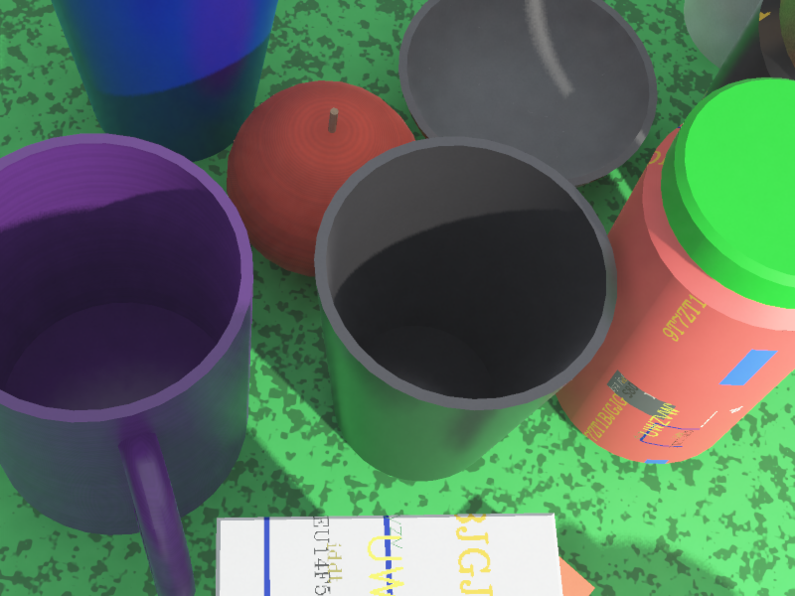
**Question:** Guess how far the cup at [455, 299] is from the lens.
**Answer:** 40.6 centimetres.

**Question:** distance camera the point at [19, 166]
**Answer:** 32.3 centimetres.

**Question:** Can you tell how far the point at [427, 131] is from the camera?
**Answer:** 42.8 centimetres.

